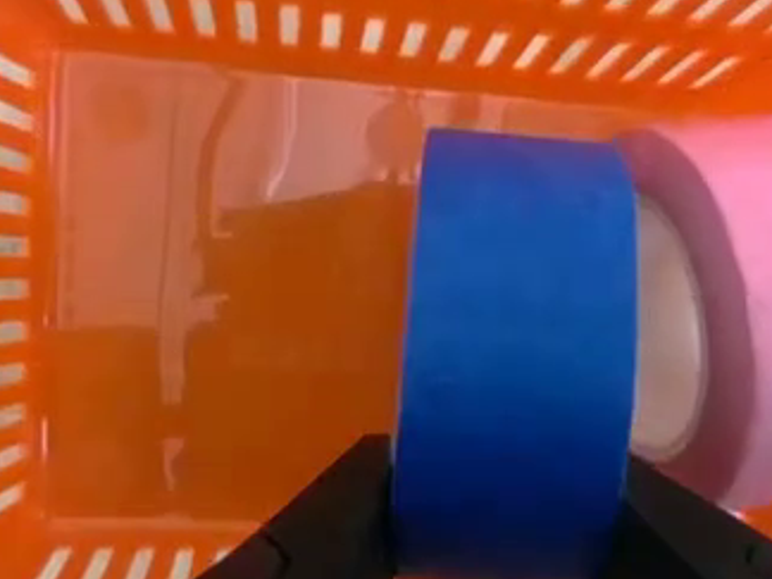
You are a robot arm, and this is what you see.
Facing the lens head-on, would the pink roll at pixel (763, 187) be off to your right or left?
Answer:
Left
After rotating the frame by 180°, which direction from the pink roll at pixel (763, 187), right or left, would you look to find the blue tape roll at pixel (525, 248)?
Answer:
Right
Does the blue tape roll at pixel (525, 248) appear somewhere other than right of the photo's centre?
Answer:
No
